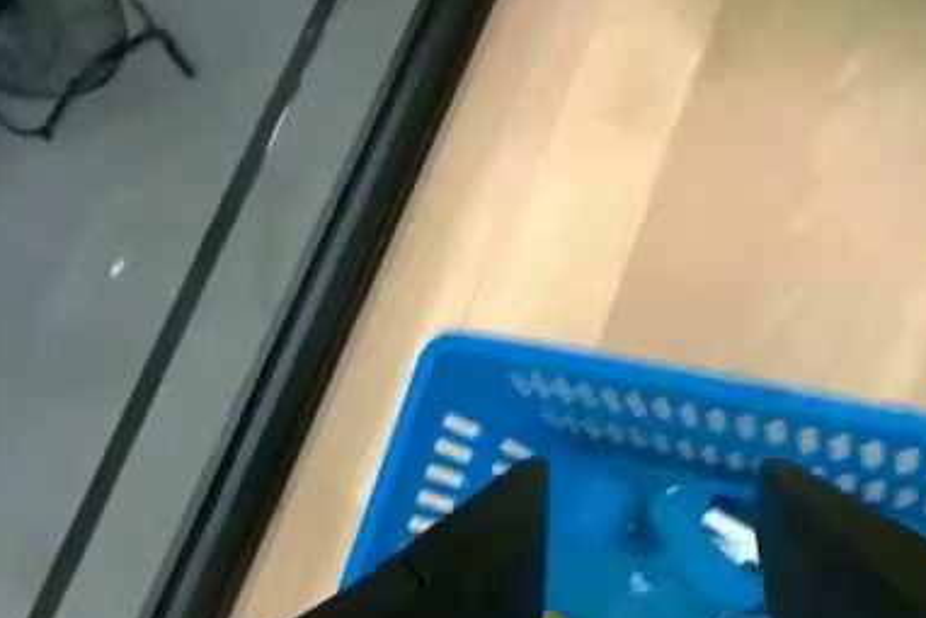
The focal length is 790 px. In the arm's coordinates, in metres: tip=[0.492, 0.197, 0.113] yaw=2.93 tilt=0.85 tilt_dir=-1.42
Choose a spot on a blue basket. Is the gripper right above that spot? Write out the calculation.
Blue basket: pixel (631, 422)
Spot straight below the gripper: (781, 598)
Gap right in the image: about -0.030 m
Gap up in the image: about 0.043 m
Image right, in the arm's axes = (cos(yaw), sin(yaw)) = (cos(2.93), sin(2.93)) = (-0.978, 0.210)
Image up, in the arm's axes = (-sin(yaw), cos(yaw)) = (-0.210, -0.978)
Move = gap right * image right + gap up * image up = -0.030 * (-0.978, 0.210) + 0.043 * (-0.210, -0.978) = (0.020, -0.048) m
New position = tip + move = (0.492, 0.197) + (0.020, -0.048) = (0.512, 0.149) m
Length of the move = sqrt(0.020^2 + (-0.048)^2) = 0.052 m
Lined up (within 0.02 m)? 0.052 >= 0.02, so no
